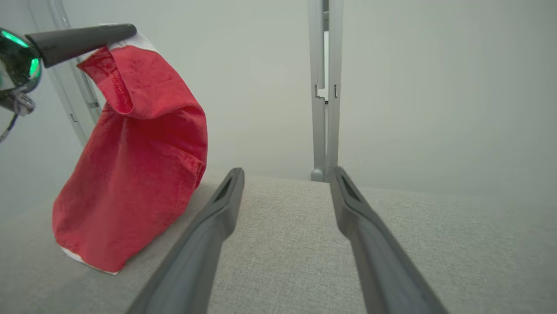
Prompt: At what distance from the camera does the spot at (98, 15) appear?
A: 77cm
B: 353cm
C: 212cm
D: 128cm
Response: A: 77cm

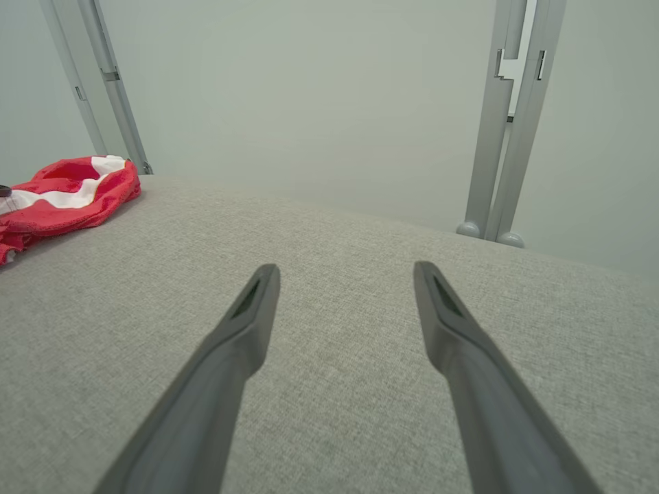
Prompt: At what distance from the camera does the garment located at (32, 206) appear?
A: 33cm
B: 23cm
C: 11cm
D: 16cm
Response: A: 33cm

